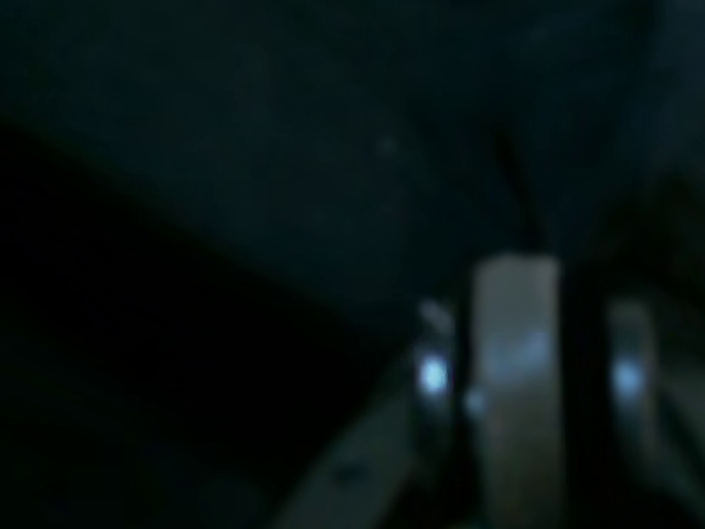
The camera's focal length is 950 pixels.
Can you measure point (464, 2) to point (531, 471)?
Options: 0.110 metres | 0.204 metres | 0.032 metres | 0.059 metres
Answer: 0.110 metres
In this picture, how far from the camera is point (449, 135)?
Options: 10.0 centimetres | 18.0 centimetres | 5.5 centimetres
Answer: 18.0 centimetres
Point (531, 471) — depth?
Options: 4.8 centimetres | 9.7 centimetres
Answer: 9.7 centimetres
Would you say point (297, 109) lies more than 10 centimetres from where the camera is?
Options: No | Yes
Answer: Yes
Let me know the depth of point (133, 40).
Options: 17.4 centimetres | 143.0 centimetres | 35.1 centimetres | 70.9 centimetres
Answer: 17.4 centimetres
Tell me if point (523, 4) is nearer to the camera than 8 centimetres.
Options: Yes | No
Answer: No
